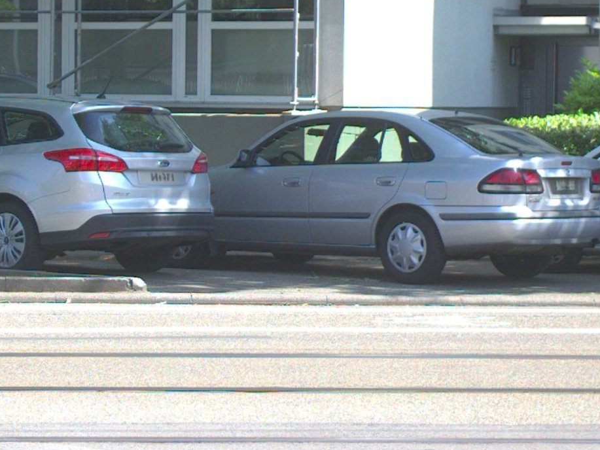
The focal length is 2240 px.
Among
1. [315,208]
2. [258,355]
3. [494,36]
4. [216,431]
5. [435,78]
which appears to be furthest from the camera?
[494,36]

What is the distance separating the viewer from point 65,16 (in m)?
27.7

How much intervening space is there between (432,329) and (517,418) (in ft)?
13.0

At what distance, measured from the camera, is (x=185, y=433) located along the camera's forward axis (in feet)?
31.9

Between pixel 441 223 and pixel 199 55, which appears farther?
pixel 199 55

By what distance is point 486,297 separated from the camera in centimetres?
1734

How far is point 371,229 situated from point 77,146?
8.63 feet

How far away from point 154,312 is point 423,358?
3.31 m

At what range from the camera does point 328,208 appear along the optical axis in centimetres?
1893

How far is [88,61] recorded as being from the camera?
2761 centimetres

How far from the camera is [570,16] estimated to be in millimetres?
33817

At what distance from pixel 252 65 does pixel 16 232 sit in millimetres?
9422

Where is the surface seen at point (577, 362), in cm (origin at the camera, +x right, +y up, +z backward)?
(157, -77, -1287)

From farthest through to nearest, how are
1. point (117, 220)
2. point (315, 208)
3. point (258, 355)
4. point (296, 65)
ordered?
1. point (296, 65)
2. point (315, 208)
3. point (117, 220)
4. point (258, 355)

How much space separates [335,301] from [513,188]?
198 centimetres

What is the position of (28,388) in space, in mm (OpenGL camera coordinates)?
(-1378, -827, -11353)

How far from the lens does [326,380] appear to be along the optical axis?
38.8ft

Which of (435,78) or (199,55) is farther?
(435,78)

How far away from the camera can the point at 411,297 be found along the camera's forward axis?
17108 millimetres

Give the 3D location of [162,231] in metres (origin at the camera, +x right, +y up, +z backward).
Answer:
(-1.10, -0.06, -17.88)

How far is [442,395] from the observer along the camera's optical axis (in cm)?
1136

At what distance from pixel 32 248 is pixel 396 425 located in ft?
26.7

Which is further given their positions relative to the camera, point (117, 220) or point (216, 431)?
point (117, 220)
